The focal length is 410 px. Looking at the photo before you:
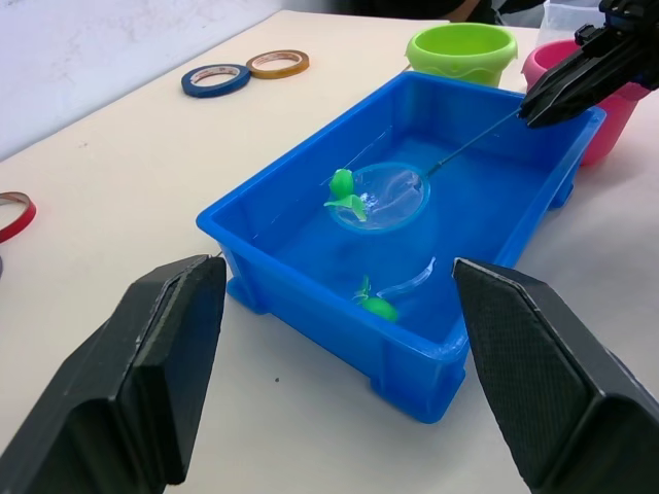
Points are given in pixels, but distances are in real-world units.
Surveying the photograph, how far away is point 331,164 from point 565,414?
0.902 ft

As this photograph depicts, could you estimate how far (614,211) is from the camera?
0.322m

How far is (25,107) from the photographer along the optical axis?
519 millimetres

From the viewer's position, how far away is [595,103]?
8.65 inches

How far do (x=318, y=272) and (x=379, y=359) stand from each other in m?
0.100

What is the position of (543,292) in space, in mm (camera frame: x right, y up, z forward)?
(39, -8, 72)

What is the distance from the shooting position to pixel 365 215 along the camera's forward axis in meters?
0.312

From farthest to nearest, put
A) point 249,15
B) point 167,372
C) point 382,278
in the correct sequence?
point 249,15 > point 382,278 > point 167,372

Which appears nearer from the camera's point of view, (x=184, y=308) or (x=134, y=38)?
(x=184, y=308)

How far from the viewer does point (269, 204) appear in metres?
0.285

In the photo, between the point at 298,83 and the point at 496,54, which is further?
the point at 298,83

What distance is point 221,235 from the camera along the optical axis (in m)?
0.234

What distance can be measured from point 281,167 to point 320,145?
0.040 m

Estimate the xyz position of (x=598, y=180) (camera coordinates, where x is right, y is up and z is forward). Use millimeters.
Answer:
(240, 59, 354)

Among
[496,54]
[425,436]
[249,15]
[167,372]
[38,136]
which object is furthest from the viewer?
[249,15]

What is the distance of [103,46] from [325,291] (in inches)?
22.78

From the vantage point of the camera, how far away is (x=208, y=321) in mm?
79

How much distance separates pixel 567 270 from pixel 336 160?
18.7 cm

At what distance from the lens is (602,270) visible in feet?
0.913

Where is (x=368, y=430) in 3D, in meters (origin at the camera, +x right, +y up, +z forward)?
(0.021, -0.097, 0.212)

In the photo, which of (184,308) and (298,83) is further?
(298,83)

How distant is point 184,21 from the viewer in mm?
671

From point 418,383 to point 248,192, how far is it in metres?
0.158
